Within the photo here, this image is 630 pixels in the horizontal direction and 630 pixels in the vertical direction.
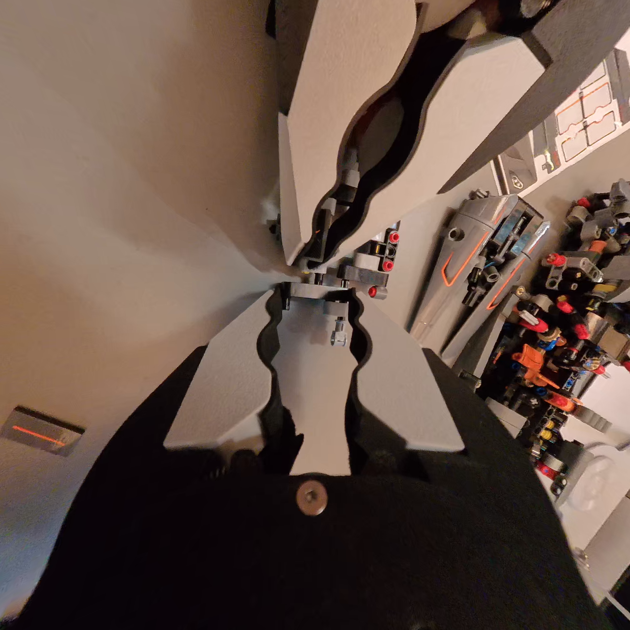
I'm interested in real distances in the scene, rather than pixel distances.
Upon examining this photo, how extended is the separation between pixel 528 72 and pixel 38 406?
0.796 ft

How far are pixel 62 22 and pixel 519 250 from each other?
0.256 m

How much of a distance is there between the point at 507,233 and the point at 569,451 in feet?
0.562

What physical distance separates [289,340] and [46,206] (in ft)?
0.434

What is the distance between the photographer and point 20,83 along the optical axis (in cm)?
11.0

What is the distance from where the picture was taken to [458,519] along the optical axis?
1.84 inches

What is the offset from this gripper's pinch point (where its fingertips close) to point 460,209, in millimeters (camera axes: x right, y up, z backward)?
(91, 51, -13)

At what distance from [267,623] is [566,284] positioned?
0.240 metres

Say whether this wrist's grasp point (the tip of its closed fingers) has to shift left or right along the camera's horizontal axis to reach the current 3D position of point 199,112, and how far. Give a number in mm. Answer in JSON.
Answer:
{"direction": "left", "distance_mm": 56}

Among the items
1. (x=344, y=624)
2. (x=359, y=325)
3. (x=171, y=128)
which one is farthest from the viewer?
(x=171, y=128)

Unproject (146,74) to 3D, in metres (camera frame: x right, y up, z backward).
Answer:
(-0.076, 0.109, -0.120)

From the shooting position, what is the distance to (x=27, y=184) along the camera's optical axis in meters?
0.117

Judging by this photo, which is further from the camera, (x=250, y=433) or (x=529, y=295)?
(x=529, y=295)

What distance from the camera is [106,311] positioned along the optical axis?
136mm

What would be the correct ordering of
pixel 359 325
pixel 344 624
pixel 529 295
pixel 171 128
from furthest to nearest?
pixel 529 295
pixel 171 128
pixel 359 325
pixel 344 624

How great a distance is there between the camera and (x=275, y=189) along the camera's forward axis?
0.144 meters

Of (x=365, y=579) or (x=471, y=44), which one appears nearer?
(x=365, y=579)

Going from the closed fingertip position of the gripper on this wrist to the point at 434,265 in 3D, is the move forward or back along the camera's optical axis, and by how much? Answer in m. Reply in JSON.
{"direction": "forward", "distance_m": 0.028}

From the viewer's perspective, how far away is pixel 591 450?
25.7 centimetres

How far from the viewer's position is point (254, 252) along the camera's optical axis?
14.8 cm

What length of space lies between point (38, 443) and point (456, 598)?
0.634ft

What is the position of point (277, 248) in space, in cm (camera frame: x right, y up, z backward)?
(-2.1, 3.8, -15.1)

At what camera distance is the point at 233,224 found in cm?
14.3

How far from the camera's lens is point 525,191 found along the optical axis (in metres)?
0.185

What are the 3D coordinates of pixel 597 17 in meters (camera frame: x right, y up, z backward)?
(0.072, 0.076, -0.067)

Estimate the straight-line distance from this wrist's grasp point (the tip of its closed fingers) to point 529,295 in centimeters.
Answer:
16.0

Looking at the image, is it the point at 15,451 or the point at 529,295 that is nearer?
the point at 15,451
